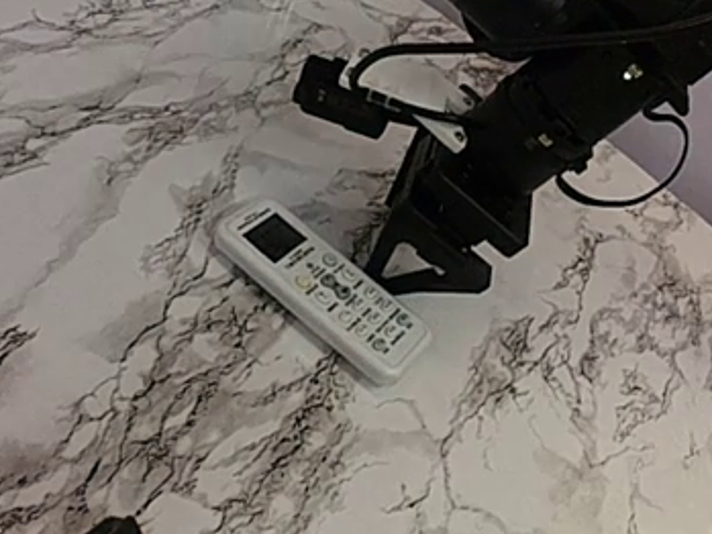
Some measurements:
**Is the point at (200, 426) further away from the camera than the point at (390, 265)?**
Nope

**please estimate depth for the point at (543, 123)
Give it in centimeters.**
Approx. 32.4 cm

**Verify: the point at (576, 392) has smaller depth from the camera than the point at (21, 314).**
Nope

**Can you tell how far the point at (486, 304) is from the camera? Give it in centimeters.**
Approx. 44.5 cm

